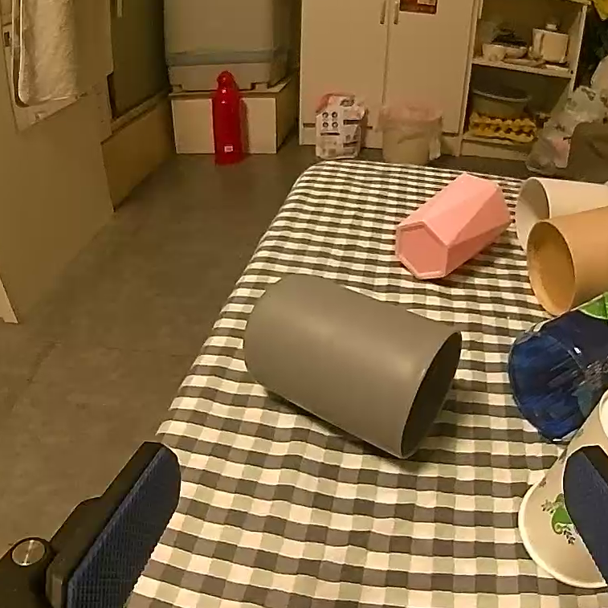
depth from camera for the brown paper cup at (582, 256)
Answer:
Looks like 316 millimetres.
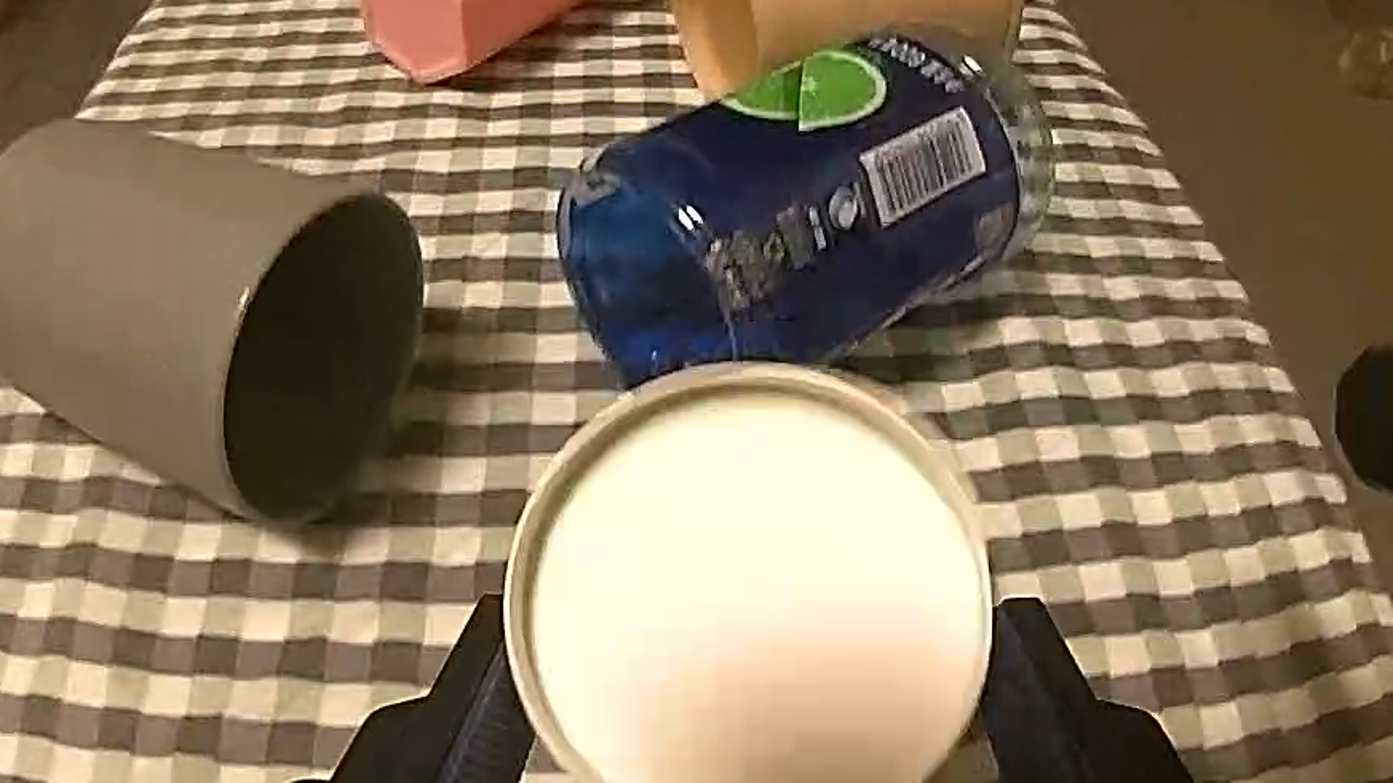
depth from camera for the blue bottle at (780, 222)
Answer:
Looks like 186 millimetres.
